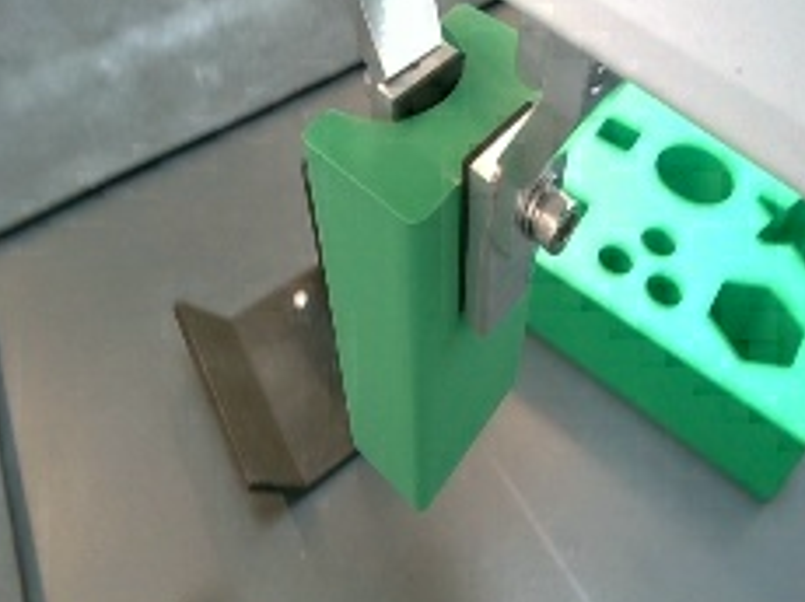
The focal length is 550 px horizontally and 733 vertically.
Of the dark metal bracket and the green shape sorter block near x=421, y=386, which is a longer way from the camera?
the dark metal bracket

